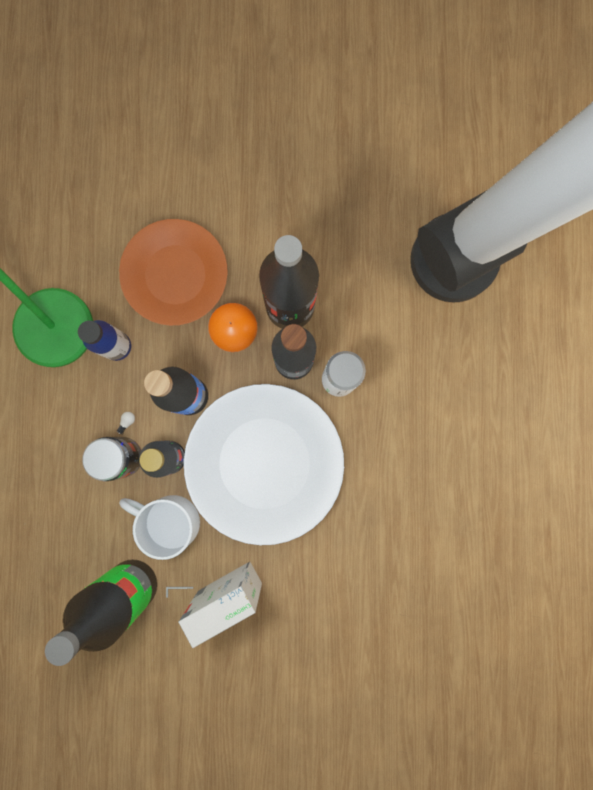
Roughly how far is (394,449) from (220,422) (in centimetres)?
26.8

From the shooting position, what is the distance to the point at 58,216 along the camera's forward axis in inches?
39.58

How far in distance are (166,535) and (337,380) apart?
0.359 meters

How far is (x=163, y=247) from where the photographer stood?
0.998m

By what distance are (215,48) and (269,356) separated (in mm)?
504

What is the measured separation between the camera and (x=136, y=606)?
0.837 m

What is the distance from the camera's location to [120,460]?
2.871ft

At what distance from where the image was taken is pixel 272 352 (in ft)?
2.786

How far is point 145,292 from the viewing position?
99.0 cm

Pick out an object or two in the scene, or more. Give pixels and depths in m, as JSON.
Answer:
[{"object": "bottle", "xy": [177, 390], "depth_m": 0.806}, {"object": "mug", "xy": [164, 525], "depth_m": 0.970}]

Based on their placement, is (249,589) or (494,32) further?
(494,32)

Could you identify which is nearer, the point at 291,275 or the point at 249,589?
the point at 291,275

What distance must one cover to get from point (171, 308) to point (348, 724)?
0.679 m

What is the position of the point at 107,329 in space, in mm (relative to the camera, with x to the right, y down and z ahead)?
(-261, -90, 886)

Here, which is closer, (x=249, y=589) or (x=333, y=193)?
(x=249, y=589)

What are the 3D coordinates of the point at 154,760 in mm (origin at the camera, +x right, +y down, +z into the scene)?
(-211, 541, 950)

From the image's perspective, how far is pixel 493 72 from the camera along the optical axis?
40.29 inches

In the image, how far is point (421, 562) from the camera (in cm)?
97.1
